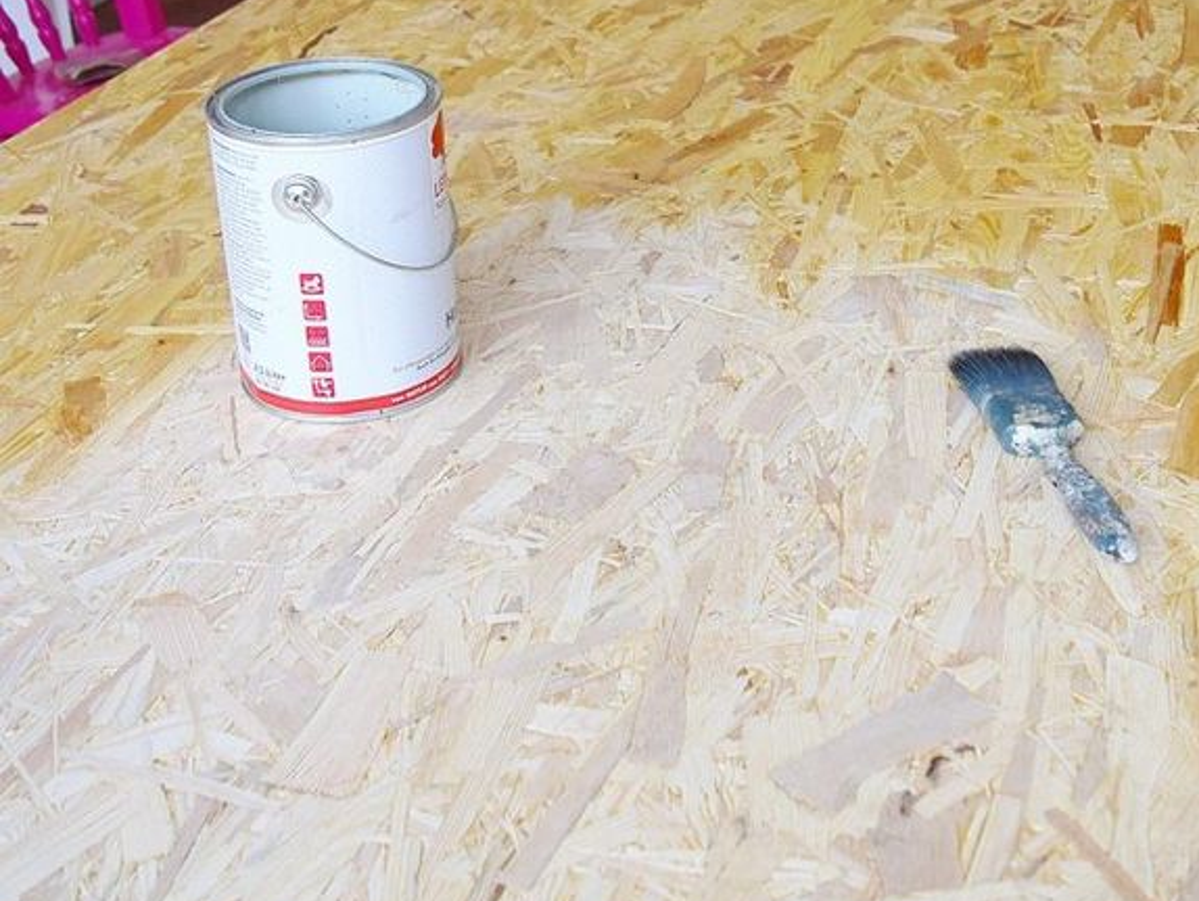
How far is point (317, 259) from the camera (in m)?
1.068
